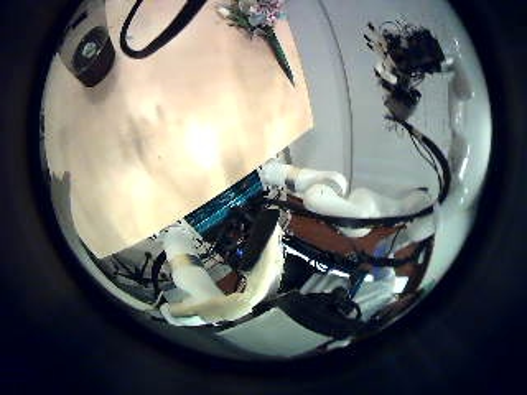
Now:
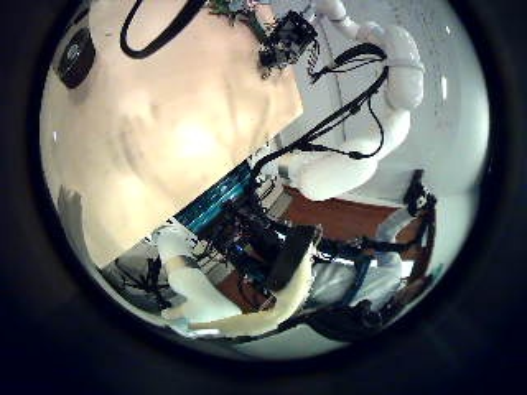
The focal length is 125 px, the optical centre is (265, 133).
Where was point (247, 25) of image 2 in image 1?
[265, 40]
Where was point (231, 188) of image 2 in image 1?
[239, 195]
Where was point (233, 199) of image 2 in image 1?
[240, 205]
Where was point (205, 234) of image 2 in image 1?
[209, 236]
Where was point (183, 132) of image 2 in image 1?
[199, 140]
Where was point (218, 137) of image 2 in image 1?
[231, 146]
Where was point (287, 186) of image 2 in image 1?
[291, 196]
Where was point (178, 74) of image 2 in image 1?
[198, 85]
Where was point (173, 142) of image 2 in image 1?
[189, 148]
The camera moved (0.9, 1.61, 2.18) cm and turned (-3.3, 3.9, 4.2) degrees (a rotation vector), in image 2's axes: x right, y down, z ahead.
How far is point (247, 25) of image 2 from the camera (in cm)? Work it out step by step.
In image 1: (265, 40)
Lens distortion: too large to triangulate
Depth by eye ≈ 40.8 cm
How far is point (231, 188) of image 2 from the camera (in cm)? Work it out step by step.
In image 1: (239, 195)
Lens distortion: too large to triangulate
Depth by eye ≈ 42.5 cm
